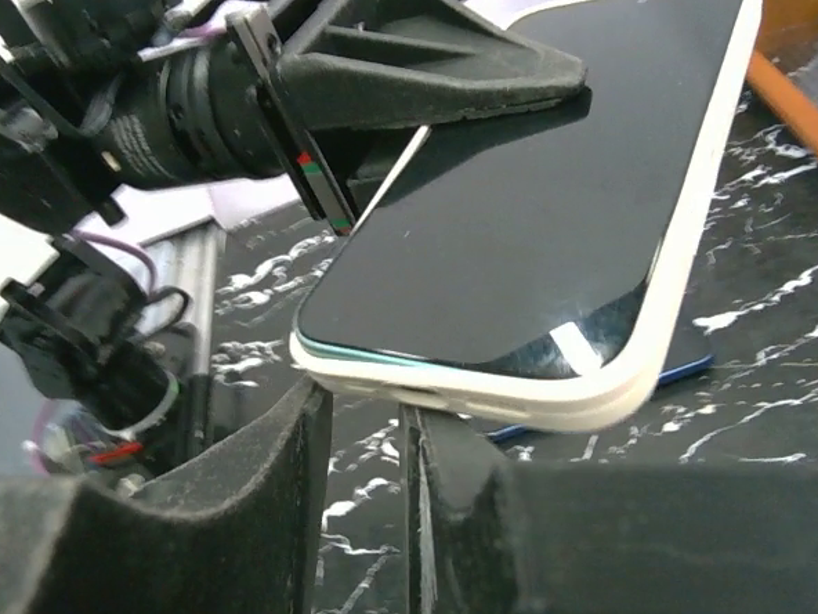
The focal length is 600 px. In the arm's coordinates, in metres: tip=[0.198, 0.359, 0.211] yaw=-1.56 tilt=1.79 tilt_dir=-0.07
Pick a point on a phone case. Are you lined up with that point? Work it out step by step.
Phone case: at (582, 404)
Going straight down, the gripper lands at: (363, 378)
Gap right in the image ≈ 0.045 m
Gap up in the image ≈ -0.048 m
Image right, in the arm's axes = (cos(yaw), sin(yaw)) = (cos(-1.56), sin(-1.56)) = (0.011, -1.000)
Image up, in the arm's axes = (-sin(yaw), cos(yaw)) = (1.000, 0.011)
Move = gap right × image right + gap up × image up = 0.045 × (0.011, -1.000) + (-0.048) × (1.000, 0.011) = (-0.048, -0.046) m
Target = tip + move = (0.198, 0.359) + (-0.048, -0.046) = (0.150, 0.313) m
Length of the move = √((-0.048)² + (-0.046)²) = 0.066 m
Lined up (within 0.02 m)? 0.066 ≥ 0.02, so no
